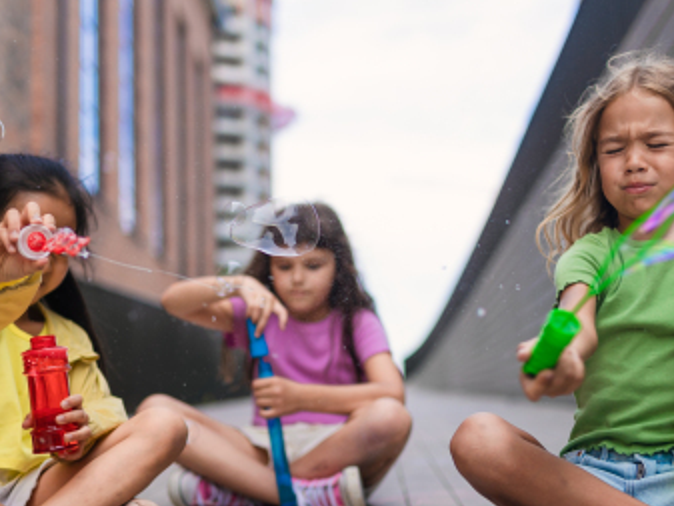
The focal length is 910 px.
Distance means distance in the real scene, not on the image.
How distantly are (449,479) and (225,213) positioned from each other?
5.69ft

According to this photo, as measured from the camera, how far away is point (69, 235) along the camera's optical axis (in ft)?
5.79

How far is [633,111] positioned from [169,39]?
14772mm

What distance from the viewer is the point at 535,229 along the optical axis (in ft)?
7.23

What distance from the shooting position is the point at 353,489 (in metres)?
2.51

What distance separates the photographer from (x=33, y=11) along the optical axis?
10453 mm

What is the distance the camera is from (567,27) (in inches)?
102

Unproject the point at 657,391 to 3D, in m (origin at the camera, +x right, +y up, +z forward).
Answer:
(0.63, -0.27, 1.77)

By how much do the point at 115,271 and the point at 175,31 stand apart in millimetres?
5843

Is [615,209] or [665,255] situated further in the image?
[615,209]

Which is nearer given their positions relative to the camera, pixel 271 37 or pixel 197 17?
pixel 271 37

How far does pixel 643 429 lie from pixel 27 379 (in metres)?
1.26

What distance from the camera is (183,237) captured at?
1027 centimetres

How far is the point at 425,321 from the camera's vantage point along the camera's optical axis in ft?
8.77

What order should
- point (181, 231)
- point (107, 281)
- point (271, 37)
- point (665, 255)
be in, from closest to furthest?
1. point (665, 255)
2. point (271, 37)
3. point (181, 231)
4. point (107, 281)

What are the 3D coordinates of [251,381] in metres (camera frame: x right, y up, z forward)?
(-0.26, -0.38, 2.67)

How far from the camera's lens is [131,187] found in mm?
12578

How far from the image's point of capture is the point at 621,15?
252cm

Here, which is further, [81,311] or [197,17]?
[197,17]

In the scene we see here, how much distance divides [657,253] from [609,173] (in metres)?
0.30

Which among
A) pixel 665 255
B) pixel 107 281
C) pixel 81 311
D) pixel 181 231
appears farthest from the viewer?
pixel 107 281

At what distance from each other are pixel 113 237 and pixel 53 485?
7311 millimetres

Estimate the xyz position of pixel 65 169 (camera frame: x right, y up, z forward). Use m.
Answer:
(-0.67, 0.21, 2.24)
